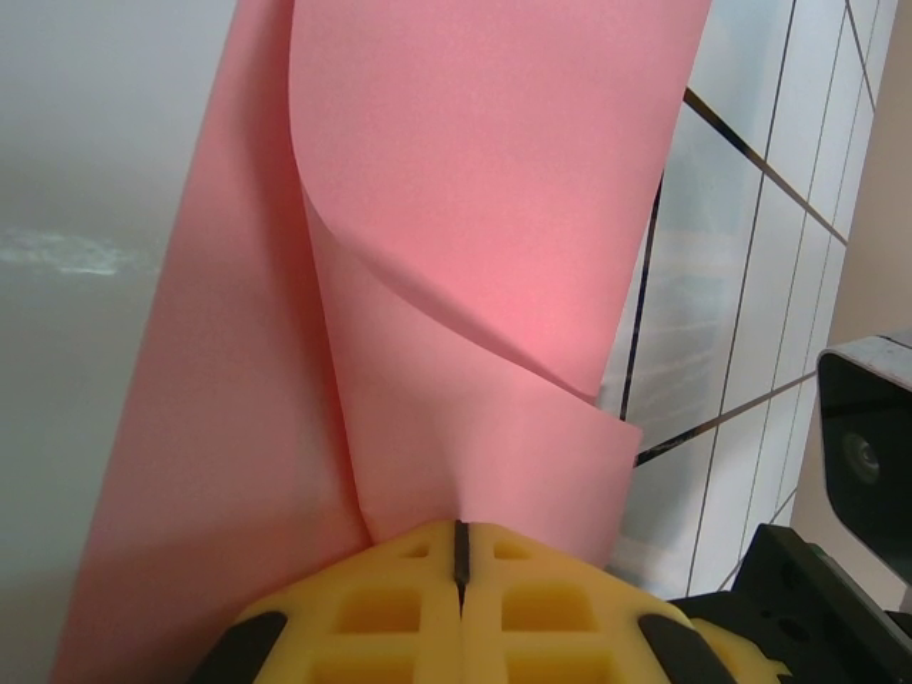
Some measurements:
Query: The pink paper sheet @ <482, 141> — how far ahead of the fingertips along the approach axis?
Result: 2 centimetres more.
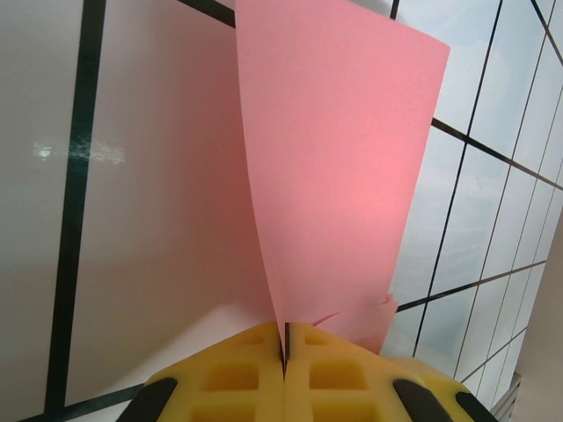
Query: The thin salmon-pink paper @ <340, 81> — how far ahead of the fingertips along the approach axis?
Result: 5 centimetres more.
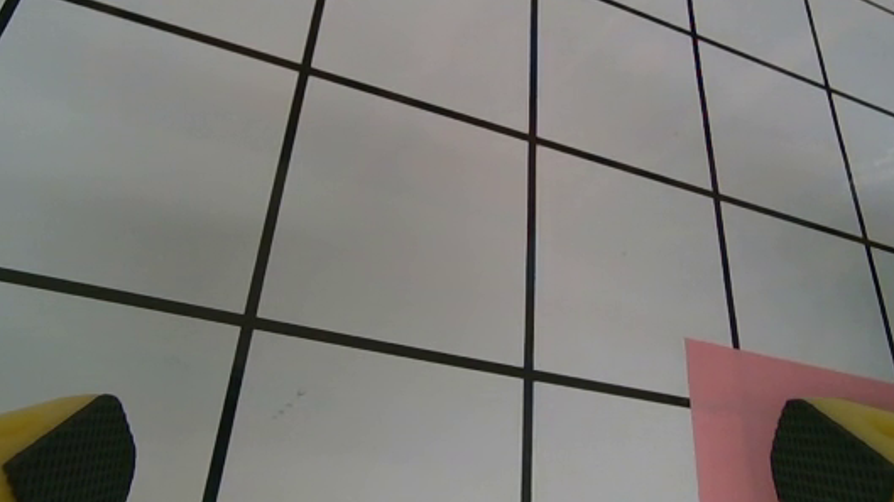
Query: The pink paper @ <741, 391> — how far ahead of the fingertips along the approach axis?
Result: 14 centimetres more.
